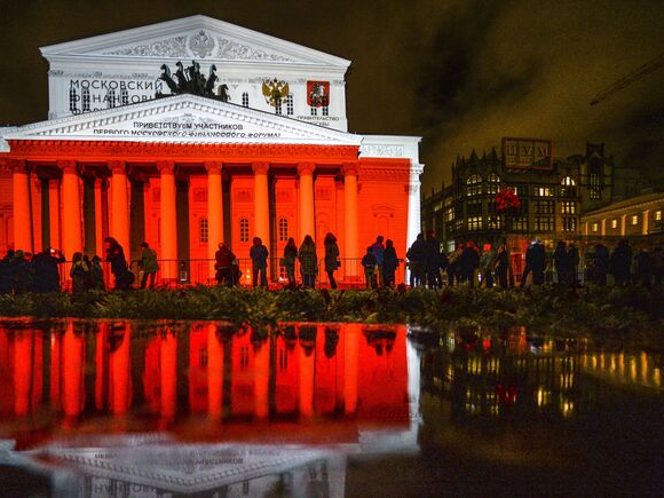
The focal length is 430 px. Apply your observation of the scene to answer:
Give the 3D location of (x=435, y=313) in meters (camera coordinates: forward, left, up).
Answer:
(9.15, -2.20, -1.36)

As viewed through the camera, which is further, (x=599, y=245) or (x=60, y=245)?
(x=60, y=245)

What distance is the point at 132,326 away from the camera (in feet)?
27.8

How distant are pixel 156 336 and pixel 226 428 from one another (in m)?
4.81

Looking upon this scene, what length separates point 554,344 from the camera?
638 centimetres

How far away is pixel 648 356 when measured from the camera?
17.8ft

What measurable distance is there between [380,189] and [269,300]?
24.5 meters

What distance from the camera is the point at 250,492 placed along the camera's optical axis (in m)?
2.20

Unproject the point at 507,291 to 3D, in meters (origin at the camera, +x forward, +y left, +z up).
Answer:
(11.55, -4.70, -1.13)

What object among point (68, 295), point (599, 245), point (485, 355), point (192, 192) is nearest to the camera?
point (485, 355)

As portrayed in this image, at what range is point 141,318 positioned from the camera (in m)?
9.62

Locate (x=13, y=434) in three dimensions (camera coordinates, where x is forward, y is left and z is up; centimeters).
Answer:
(305, 226, -131)

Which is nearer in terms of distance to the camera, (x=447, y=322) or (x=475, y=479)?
(x=475, y=479)

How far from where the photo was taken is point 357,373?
474cm

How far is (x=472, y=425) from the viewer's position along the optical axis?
3104mm

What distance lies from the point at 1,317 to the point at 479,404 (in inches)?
448

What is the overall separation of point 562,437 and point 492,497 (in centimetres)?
102

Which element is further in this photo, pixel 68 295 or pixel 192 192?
pixel 192 192

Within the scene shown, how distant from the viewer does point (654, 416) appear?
329 cm

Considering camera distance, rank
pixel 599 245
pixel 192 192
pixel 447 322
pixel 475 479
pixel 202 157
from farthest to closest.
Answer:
1. pixel 192 192
2. pixel 202 157
3. pixel 599 245
4. pixel 447 322
5. pixel 475 479

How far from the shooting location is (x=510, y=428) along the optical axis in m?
3.04

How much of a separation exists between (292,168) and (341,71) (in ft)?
39.3

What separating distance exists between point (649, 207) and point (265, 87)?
2183 inches
